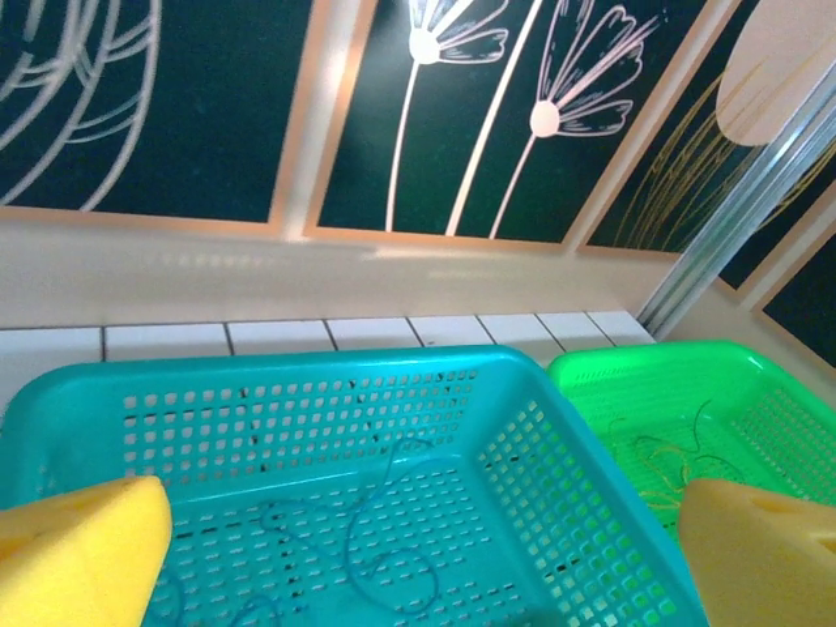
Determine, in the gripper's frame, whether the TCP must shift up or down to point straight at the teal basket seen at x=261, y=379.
down
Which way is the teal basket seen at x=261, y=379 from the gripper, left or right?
left
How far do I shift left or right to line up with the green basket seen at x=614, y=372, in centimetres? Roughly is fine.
right: 19 centimetres
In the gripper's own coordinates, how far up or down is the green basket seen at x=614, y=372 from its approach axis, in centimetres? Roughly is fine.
down: 20 centimetres
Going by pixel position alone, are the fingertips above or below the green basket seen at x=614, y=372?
below
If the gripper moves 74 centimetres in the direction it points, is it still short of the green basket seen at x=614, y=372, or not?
no
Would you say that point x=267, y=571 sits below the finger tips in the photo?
yes
